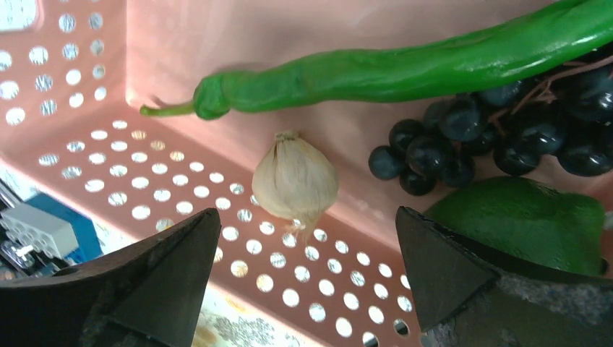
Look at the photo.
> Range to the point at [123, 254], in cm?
around 8.9 cm
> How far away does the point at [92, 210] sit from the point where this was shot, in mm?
around 156 mm
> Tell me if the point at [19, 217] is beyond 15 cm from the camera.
yes
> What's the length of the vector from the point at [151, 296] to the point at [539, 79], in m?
around 0.150 m
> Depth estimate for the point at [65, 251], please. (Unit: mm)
around 299 mm
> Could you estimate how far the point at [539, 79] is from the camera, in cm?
around 11.6 cm
